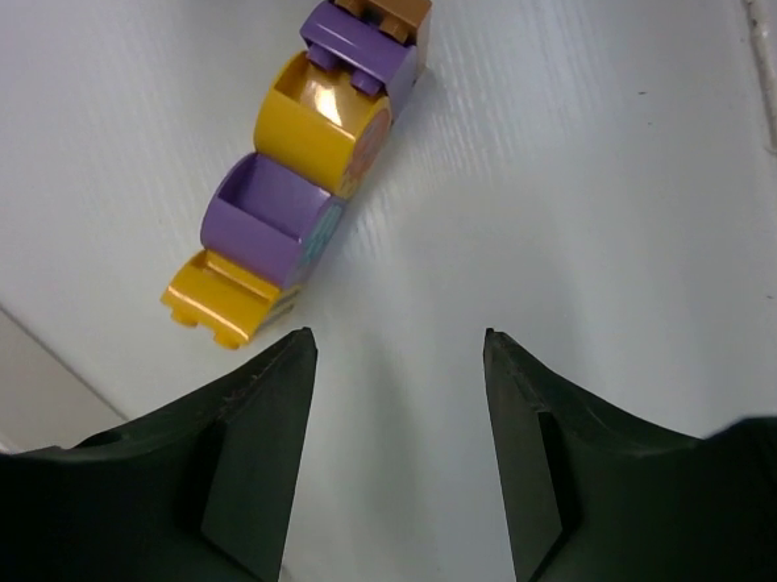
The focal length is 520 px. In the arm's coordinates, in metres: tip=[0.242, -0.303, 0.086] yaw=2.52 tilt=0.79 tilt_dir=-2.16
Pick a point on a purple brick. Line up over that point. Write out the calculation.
Purple brick: pixel (271, 221)
Spot straight below the gripper: (412, 308)
Error right in the picture ≈ -0.041 m
Error up in the picture ≈ 0.037 m
Picture right, in the arm's axes = (cos(yaw), sin(yaw)) = (cos(2.52), sin(2.52)) = (-0.813, 0.582)
Picture up, in the arm's axes = (-sin(yaw), cos(yaw)) = (-0.582, -0.813)
Move = error right × picture right + error up × picture up = -0.041 × (-0.813, 0.582) + 0.037 × (-0.582, -0.813) = (0.012, -0.054) m
New position = tip + move = (0.242, -0.303) + (0.012, -0.054) = (0.254, -0.357) m
Length of the move = √(0.012² + (-0.054)²) = 0.055 m
Lined up before the move (within 0.02 m)? 0.055 ≥ 0.02, so no
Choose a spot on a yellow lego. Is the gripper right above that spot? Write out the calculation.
Yellow lego: pixel (318, 125)
Spot straight below the gripper: (412, 308)
Error right in the picture ≈ -0.024 m
Error up in the picture ≈ 0.066 m
Picture right, in the arm's axes = (cos(yaw), sin(yaw)) = (cos(2.52), sin(2.52)) = (-0.813, 0.582)
Picture up, in the arm's axes = (-sin(yaw), cos(yaw)) = (-0.582, -0.813)
Move = error right × picture right + error up × picture up = -0.024 × (-0.813, 0.582) + 0.066 × (-0.582, -0.813) = (-0.019, -0.068) m
New position = tip + move = (0.242, -0.303) + (-0.019, -0.068) = (0.223, -0.371) m
Length of the move = √((-0.019)² + (-0.068)²) = 0.071 m
Lined up (within 0.02 m)? 0.071 ≥ 0.02, so no
